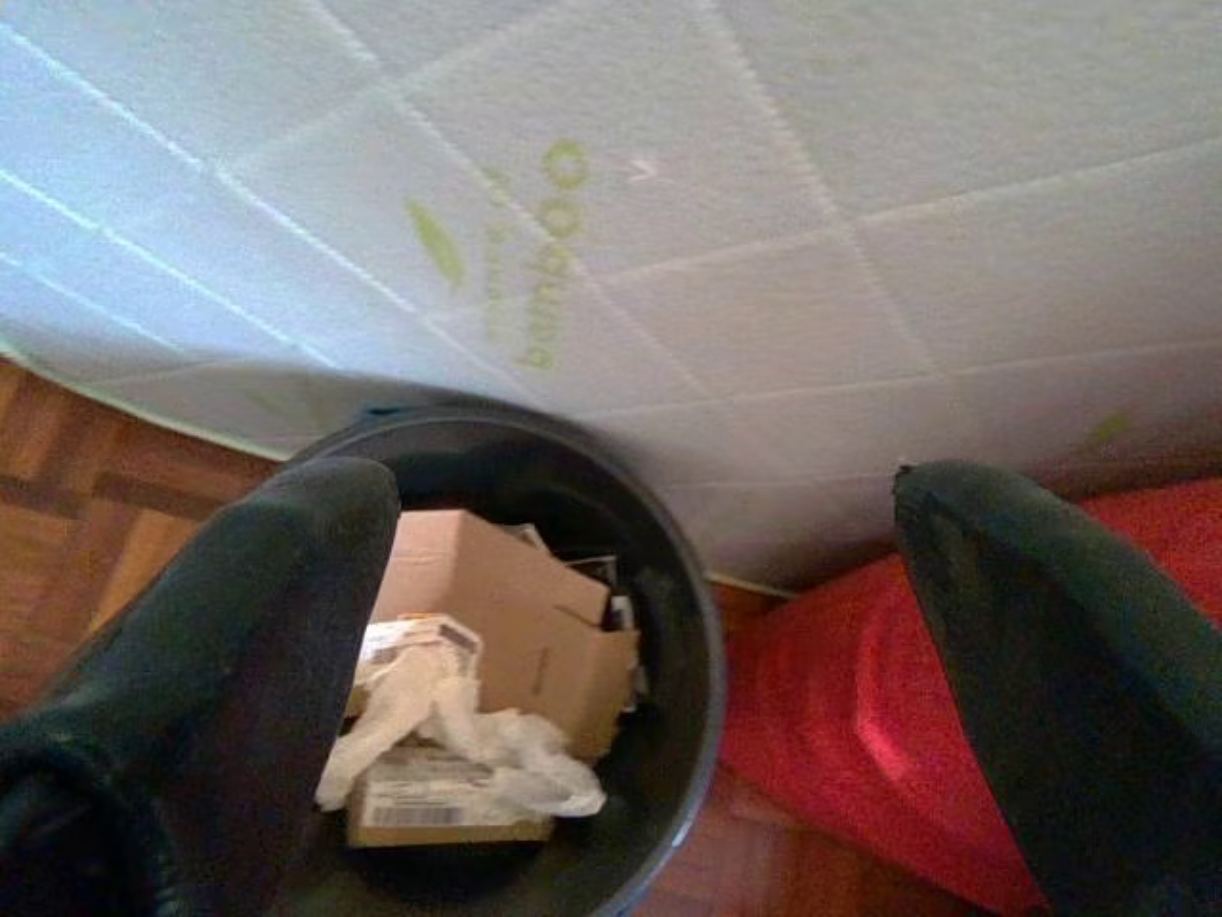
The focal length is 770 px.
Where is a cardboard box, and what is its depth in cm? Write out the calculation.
Location: (548, 663)
Endpoints: (481, 676), (547, 554)
Size in the image = sqrt((547 - 481)^2 + (676 - 554)^2) = 139 px
Actual size: about 9.7 cm
Distance from the camera = focal length * actual size / size in the image = 770 * 9.7 / 139 = 53.7 cm
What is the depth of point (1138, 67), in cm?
17.3
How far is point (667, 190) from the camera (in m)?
0.246
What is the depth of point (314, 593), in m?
0.073
